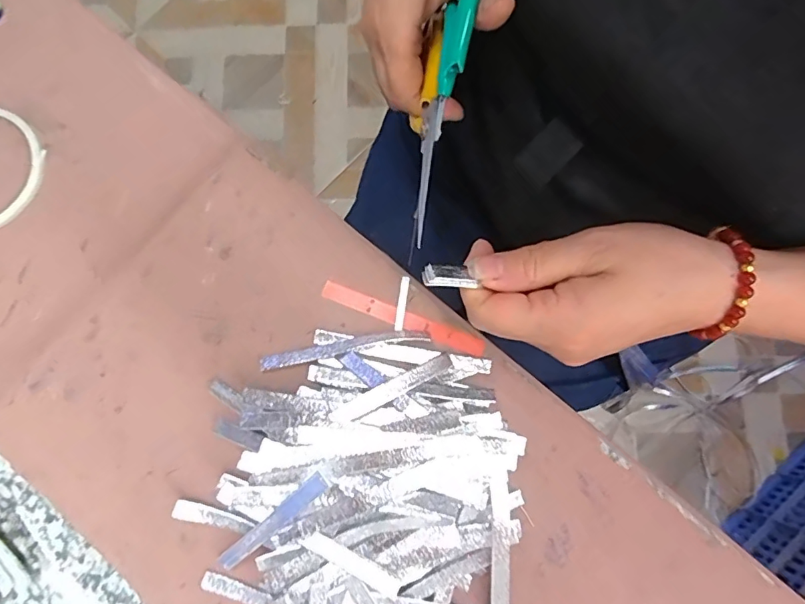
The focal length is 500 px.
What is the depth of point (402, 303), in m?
0.29
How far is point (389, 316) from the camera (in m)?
0.29
